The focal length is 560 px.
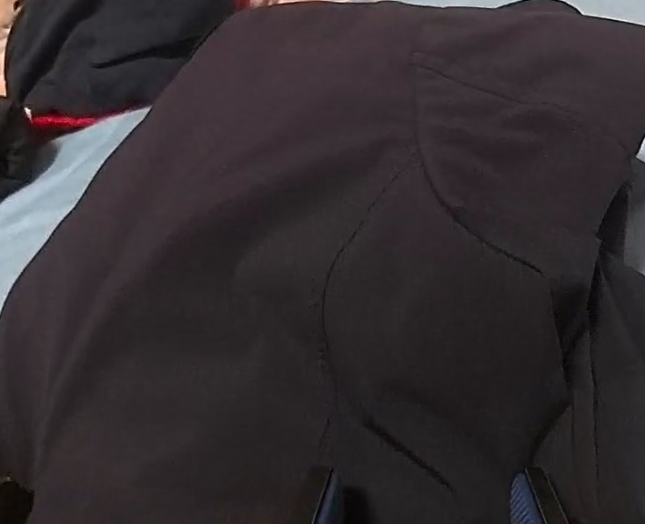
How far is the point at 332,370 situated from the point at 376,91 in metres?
0.100

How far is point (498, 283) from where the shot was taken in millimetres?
126

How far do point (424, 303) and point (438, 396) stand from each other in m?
0.022

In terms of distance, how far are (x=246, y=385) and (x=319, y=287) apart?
32 millimetres

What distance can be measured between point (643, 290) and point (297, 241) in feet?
0.319

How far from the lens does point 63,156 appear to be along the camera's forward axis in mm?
576

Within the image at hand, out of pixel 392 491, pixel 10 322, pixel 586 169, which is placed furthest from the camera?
pixel 10 322

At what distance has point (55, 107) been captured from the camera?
615 millimetres

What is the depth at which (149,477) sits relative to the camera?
14.1 centimetres

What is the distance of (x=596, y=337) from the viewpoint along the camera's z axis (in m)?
0.123

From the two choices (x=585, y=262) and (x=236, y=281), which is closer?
(x=585, y=262)

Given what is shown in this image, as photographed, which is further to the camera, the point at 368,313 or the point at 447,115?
the point at 447,115

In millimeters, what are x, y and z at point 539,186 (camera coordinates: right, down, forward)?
(57, -21, 141)

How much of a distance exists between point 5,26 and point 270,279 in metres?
1.200

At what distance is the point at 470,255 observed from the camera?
5.21 inches

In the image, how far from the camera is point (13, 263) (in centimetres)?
40.5

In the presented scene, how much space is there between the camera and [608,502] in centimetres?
9.6

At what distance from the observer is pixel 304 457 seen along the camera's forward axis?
0.128m

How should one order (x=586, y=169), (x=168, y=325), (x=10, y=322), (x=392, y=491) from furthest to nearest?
(x=10, y=322) > (x=168, y=325) > (x=586, y=169) > (x=392, y=491)

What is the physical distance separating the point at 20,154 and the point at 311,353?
553mm

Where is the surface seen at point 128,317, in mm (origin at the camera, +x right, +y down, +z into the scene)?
(-63, 16, 173)

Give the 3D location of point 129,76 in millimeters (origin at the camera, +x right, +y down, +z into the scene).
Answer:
(-214, -203, 564)

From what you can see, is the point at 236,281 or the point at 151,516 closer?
the point at 151,516
